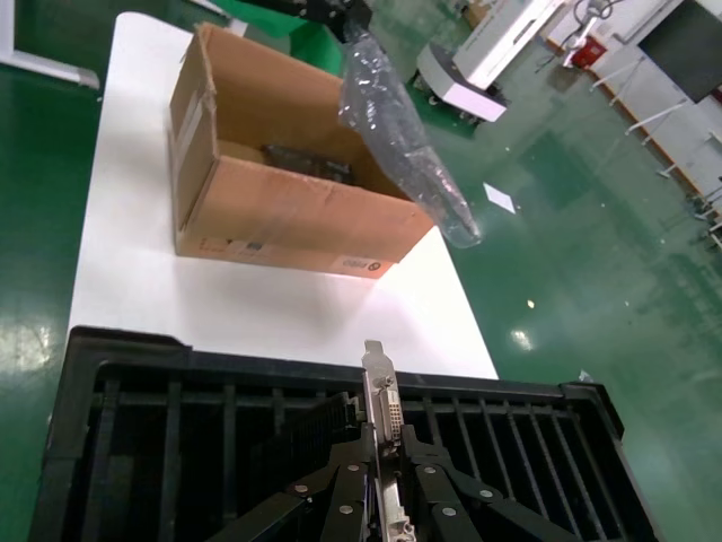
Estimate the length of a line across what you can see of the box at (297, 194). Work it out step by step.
Real size ~ 28.5 cm
Opposite edges: (289, 266), (312, 67)
Size in pixels = sqrt((312 - 289)**2 + (266 - 67)**2) = 200 px
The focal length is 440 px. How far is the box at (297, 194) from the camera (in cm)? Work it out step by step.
Distance = focal length * real size / size in pixels = 440 * 28.5 / 200 = 62.7 cm
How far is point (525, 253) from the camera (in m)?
2.637
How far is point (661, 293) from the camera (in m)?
3.591
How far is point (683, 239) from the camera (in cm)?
499.5
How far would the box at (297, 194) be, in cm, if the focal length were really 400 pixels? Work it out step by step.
Distance = focal length * real size / size in pixels = 400 * 28.5 / 200 = 57.0 cm
